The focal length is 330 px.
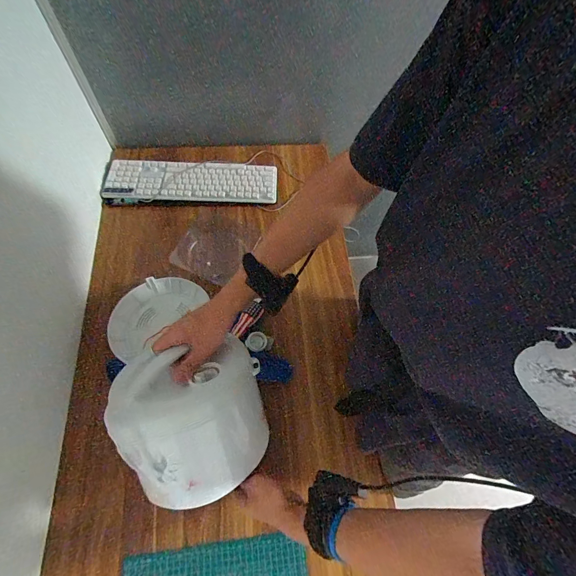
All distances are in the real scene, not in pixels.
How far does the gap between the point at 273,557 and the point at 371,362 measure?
38.5cm

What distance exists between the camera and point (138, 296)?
0.73 metres

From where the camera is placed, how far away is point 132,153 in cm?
101.1

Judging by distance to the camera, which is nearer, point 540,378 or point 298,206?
point 540,378

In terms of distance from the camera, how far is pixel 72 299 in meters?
0.80

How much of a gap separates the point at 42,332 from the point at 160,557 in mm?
537

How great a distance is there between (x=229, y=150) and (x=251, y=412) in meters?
0.75

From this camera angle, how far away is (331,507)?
17.19 inches

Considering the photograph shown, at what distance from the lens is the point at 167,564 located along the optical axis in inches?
21.91

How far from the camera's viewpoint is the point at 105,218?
83.8 centimetres

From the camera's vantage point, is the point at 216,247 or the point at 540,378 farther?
the point at 216,247

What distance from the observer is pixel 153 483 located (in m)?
0.45

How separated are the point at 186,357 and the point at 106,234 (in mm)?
524

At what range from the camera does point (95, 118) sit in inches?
34.02

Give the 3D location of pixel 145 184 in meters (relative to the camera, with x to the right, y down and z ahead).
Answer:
(-0.376, -0.272, 0.877)

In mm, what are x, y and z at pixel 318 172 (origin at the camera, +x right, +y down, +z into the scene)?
(85, -319, 920)

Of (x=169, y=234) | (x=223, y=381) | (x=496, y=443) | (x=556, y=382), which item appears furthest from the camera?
(x=169, y=234)

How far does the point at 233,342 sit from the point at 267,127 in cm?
63.5

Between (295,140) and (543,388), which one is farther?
(295,140)

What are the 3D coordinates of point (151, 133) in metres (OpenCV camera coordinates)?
(-0.394, -0.447, 0.959)

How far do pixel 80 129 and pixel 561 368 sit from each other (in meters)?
1.10

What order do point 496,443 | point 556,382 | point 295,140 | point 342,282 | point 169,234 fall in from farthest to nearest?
1. point 295,140
2. point 169,234
3. point 342,282
4. point 496,443
5. point 556,382

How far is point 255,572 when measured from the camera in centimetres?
56.1
